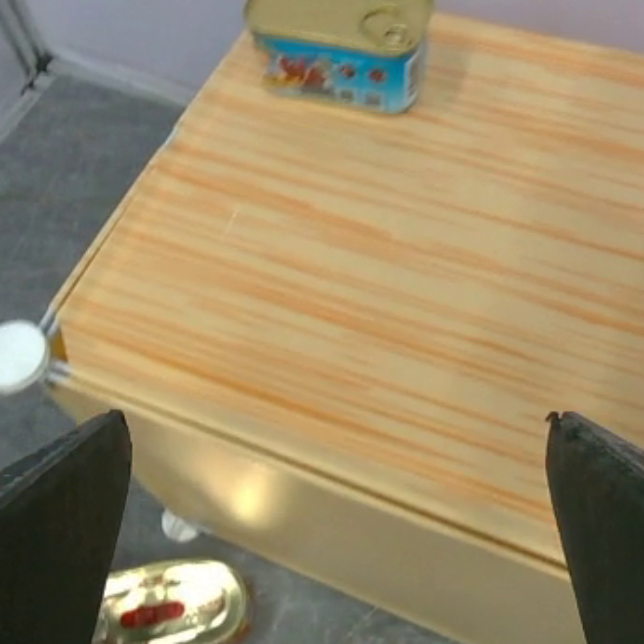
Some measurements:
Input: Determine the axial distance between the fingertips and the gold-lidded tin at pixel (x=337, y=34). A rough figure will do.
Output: 292 millimeters
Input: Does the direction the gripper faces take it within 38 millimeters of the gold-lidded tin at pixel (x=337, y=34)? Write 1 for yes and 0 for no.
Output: 0
